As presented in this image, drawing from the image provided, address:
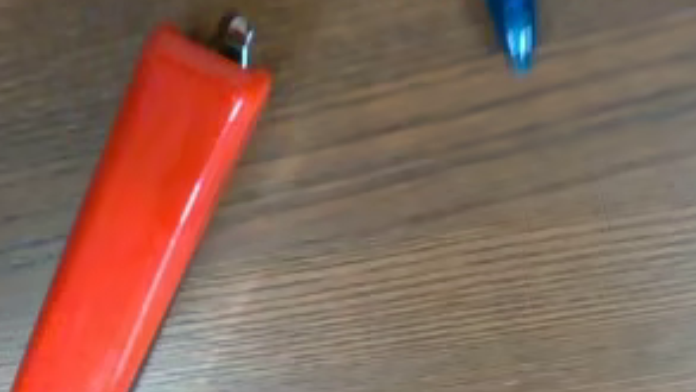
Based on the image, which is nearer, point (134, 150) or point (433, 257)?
point (134, 150)

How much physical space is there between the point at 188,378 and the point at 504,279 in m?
0.083

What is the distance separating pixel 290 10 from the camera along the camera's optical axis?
0.161m

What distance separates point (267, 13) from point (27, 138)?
6.1cm

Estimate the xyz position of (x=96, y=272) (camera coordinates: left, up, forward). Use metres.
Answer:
(0.047, -0.014, 0.144)

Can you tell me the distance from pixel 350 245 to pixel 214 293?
0.115ft

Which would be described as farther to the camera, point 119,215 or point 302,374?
point 302,374

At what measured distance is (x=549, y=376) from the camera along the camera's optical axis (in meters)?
0.184

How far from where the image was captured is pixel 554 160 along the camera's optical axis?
16.6cm

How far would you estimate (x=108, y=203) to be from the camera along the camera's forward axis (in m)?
0.141

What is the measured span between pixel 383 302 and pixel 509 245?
0.106 ft

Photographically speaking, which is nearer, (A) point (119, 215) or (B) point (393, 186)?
(A) point (119, 215)

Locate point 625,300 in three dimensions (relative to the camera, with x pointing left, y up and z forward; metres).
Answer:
(-0.065, -0.024, 0.176)

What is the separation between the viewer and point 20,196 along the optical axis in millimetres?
180

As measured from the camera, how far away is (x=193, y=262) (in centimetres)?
18.1

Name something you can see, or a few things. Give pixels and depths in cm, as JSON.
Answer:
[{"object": "red cylinder", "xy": [127, 264], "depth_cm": 14.3}]

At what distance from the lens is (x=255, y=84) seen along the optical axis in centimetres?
14.1

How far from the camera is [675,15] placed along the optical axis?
155mm
